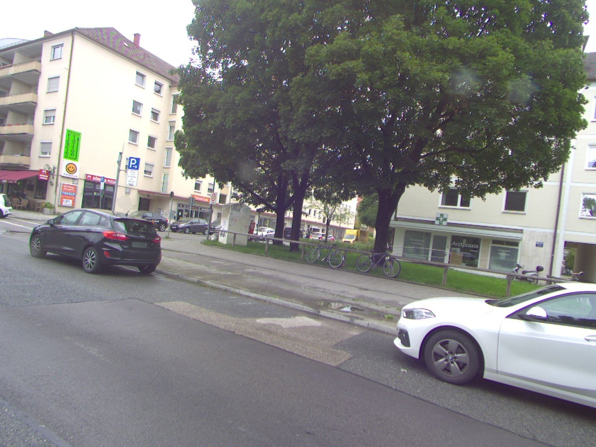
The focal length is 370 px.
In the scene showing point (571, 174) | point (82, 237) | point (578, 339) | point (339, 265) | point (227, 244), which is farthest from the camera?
point (571, 174)

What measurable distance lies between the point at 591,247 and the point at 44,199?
4287 cm

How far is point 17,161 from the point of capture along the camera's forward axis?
33875mm

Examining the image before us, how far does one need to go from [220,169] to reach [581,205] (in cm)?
2199

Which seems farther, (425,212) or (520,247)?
(425,212)

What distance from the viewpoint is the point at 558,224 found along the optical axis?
22996 millimetres

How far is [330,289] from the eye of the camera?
10.00 meters

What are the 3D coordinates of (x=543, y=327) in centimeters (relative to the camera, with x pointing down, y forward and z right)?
(114, 407, 277)

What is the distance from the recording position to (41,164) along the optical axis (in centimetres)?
3254

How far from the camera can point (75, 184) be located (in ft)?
105

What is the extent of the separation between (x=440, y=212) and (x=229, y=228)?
1560cm

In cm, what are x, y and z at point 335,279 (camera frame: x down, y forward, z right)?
(171, 1151, 120)

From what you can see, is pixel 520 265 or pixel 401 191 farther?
pixel 520 265

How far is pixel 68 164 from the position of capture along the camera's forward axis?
102 ft

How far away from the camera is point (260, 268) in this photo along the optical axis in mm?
12283

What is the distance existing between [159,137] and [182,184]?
5.15 metres

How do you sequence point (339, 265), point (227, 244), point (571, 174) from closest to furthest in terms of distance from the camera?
point (339, 265) < point (227, 244) < point (571, 174)

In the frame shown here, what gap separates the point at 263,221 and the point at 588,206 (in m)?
44.0

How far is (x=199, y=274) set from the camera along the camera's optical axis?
10058 mm

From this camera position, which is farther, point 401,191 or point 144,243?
point 401,191

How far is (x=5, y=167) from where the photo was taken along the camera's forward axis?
3595cm

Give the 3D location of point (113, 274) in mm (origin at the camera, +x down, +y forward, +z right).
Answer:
(1176, 8755, -4384)

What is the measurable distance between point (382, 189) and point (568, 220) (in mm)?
15682
